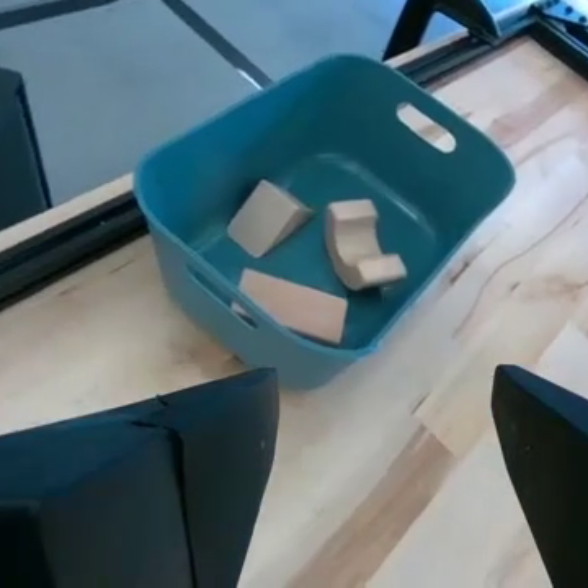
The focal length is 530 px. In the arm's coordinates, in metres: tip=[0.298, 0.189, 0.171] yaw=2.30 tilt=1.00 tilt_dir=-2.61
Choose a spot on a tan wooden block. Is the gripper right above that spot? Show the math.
Tan wooden block: at (271, 214)
Going straight down, the gripper lands at: (250, 550)
Offset right in the image ≈ -0.009 m (as if seen from straight overhead; perspective puts the point's pixel right of the landing spot)
Offset up in the image ≈ 0.185 m
Image right, in the arm's axes = (cos(yaw), sin(yaw)) = (cos(2.30), sin(2.30)) = (-0.666, 0.746)
Image up, in the arm's axes = (-sin(yaw), cos(yaw)) = (-0.746, -0.666)
Move = offset right × image right + offset up × image up = -0.009 × (-0.666, 0.746) + 0.185 × (-0.746, -0.666) = (-0.132, -0.130) m
New position = tip + move = (0.298, 0.189) + (-0.132, -0.130) = (0.166, 0.059) m
Distance to move = √((-0.132)² + (-0.130)²) = 0.185 m
Lined up (within 0.02 m)? 0.185 ≥ 0.02, so no
